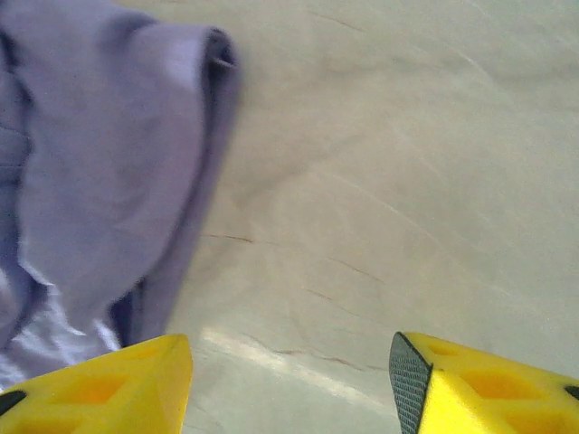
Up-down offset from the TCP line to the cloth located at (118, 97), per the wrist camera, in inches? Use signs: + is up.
1.9

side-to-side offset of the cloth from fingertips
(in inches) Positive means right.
-3.3

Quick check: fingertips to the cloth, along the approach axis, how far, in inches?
4.4

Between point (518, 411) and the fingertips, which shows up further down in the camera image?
point (518, 411)

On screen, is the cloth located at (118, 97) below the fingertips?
no

